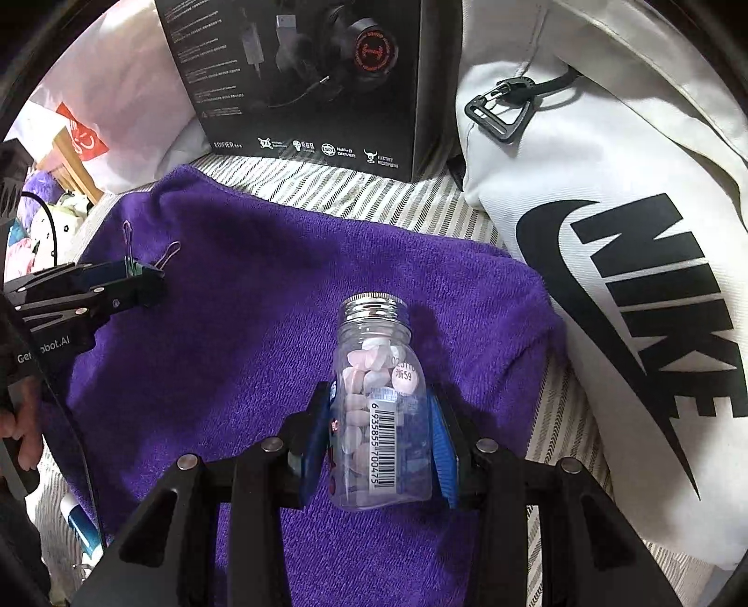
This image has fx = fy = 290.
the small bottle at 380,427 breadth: 3 centimeters.
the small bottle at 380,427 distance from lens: 9 centimeters.
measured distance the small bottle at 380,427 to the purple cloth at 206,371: 10 centimeters.
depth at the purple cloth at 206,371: 13 centimeters.
